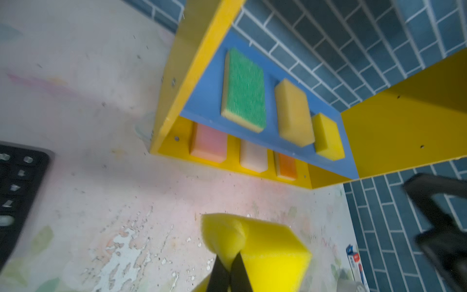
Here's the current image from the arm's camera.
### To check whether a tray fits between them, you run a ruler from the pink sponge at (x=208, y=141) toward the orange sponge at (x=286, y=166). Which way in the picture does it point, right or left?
right

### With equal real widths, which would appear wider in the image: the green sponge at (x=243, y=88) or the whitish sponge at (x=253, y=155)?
the green sponge

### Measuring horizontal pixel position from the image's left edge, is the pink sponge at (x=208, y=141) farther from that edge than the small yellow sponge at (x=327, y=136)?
no

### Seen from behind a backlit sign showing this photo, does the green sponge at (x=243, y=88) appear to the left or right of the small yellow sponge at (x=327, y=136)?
right

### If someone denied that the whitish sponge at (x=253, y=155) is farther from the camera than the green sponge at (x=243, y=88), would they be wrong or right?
wrong

